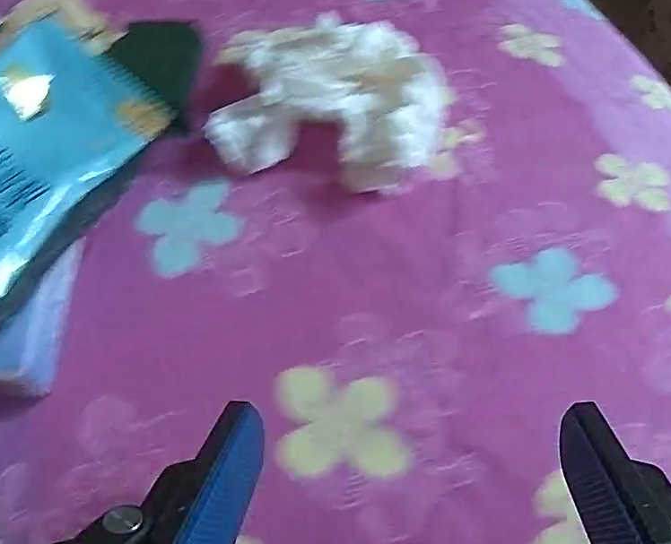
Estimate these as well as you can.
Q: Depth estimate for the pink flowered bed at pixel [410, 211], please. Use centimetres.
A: Close to 19.8 cm.
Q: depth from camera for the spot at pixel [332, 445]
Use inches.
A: That's 5.9 in.
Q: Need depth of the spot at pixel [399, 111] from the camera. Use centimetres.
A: I'd estimate 19.3 cm.
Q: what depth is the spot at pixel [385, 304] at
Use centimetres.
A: Maybe 17.6 cm.
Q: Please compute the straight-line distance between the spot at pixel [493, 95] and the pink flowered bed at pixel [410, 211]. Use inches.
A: Around 3.5 in.
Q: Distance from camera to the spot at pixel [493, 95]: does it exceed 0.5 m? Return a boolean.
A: false
